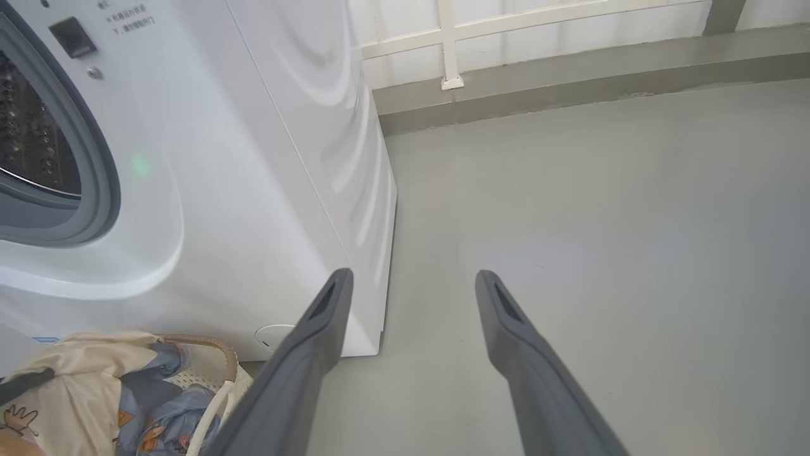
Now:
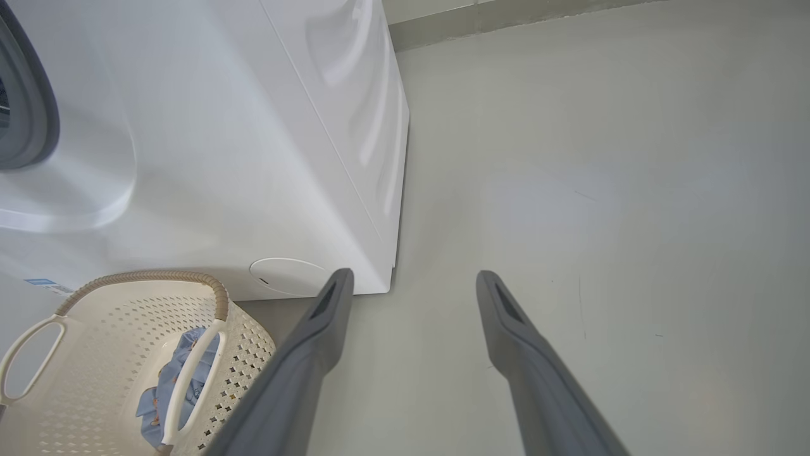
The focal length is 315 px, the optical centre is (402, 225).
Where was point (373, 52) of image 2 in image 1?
[369, 151]
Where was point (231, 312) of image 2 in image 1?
[239, 374]
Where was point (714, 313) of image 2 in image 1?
[651, 373]
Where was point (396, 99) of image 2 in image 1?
[386, 183]
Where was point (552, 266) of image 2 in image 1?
hidden
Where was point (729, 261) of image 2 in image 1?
[662, 328]
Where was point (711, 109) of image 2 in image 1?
[647, 197]
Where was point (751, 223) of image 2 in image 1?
[680, 295]
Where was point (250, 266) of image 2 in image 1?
[257, 331]
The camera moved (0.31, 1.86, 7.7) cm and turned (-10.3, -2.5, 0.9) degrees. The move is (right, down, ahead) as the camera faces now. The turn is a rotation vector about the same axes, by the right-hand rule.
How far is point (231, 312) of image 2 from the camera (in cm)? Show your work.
Match in image 1: (239, 374)
Lens distortion: small
Corrected for the turn = (239, 374) rotated by (10.3, 2.5, -0.9) degrees = (267, 309)
Disparity in x = 267 − 231 = 36 px
Pixels from centre = 267 − 402 = -135 px
Depth = (focal length × move right − pixels from centre × move ahead) ÷ disparity = (315 × 0.31 − (-135) × 7.7) ÷ 36 = (97.65 − (-1039.5)) ÷ 36 = 1137.15 ÷ 36 = 31.6 cm
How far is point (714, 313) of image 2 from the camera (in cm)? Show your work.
Match in image 1: (651, 373)
Lens distortion: too large to triangulate
Depth by eye ≈ 31.1 cm
